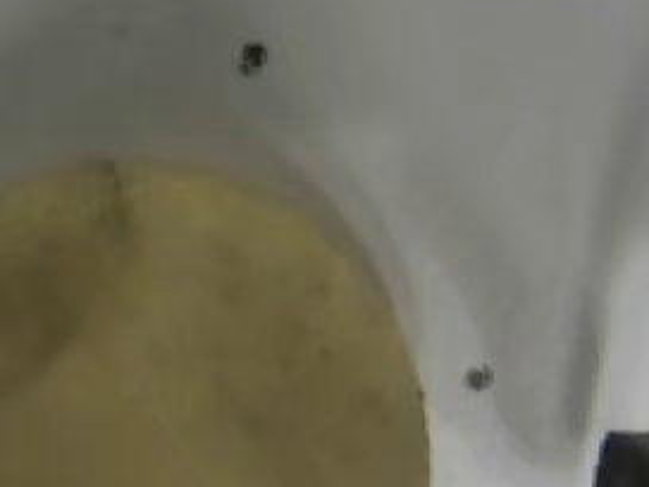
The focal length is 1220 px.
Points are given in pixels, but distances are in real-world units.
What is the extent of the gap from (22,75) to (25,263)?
2.1 centimetres

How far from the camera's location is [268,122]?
0.393ft

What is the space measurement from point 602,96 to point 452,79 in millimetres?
15

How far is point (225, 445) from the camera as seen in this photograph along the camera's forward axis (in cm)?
9.8

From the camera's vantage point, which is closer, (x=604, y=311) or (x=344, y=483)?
(x=344, y=483)

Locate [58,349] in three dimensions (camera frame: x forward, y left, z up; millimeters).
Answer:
(98, 22, -9)

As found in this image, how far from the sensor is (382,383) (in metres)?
0.110

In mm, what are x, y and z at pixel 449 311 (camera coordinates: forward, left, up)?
(129, -13, -7)

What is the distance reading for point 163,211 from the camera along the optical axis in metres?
0.108

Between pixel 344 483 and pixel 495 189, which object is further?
pixel 495 189

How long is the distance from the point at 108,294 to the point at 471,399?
4.8 centimetres

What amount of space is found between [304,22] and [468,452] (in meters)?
0.050

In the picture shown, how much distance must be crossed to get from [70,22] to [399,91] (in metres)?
0.033

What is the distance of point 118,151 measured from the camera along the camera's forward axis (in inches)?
4.67

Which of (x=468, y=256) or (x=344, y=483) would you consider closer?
(x=344, y=483)

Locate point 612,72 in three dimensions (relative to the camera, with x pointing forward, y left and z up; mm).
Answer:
(122, -27, 16)

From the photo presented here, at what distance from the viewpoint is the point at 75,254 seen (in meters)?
0.104

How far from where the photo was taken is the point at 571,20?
0.120 m

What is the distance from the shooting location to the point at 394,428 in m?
0.110

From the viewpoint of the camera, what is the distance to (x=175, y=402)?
0.098 m
